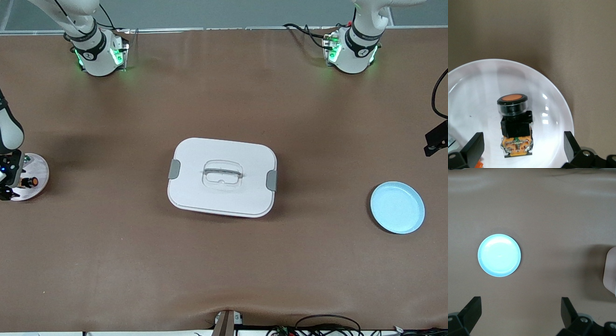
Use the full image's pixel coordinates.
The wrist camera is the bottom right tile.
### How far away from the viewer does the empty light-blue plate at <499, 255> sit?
59.5 cm

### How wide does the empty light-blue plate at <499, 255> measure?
18.6 cm

